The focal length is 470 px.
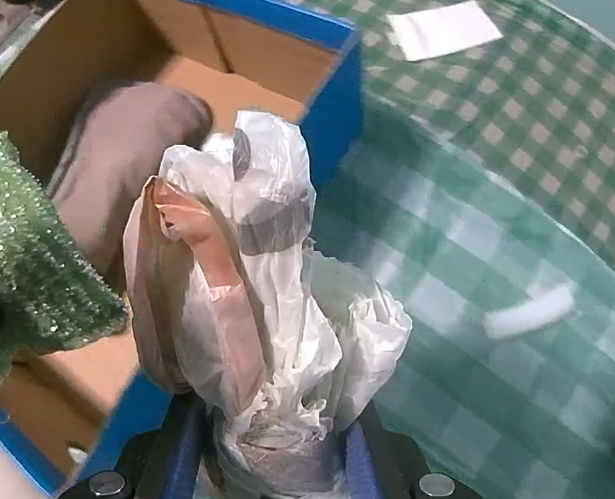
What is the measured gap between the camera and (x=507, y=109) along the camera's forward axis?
0.71m

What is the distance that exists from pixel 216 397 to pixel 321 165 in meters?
0.23

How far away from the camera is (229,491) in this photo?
10.6 centimetres

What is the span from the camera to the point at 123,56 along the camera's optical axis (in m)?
0.38

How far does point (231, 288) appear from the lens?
9.9 centimetres

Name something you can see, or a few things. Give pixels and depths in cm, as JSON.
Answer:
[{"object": "white paper", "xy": [442, 29], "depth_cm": 77.5}, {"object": "green checkered tablecloth", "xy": [557, 258], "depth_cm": 30.9}, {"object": "box", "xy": [336, 90], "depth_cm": 25.6}, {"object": "white roll", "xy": [530, 315], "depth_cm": 29.0}]

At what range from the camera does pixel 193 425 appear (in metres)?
0.10

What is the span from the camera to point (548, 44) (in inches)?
28.70

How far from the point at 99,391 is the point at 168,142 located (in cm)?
19.3

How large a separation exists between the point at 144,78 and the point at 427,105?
487 mm

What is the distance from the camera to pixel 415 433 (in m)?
0.29

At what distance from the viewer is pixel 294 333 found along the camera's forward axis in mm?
97

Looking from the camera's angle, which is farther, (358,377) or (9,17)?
(9,17)

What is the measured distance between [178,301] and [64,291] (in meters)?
0.06

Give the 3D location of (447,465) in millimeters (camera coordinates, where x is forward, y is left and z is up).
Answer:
(277, -95, -140)

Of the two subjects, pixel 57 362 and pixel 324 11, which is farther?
pixel 324 11

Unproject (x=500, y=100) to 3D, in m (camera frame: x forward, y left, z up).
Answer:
(0.712, -0.324, 0.250)

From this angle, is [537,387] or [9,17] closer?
[537,387]
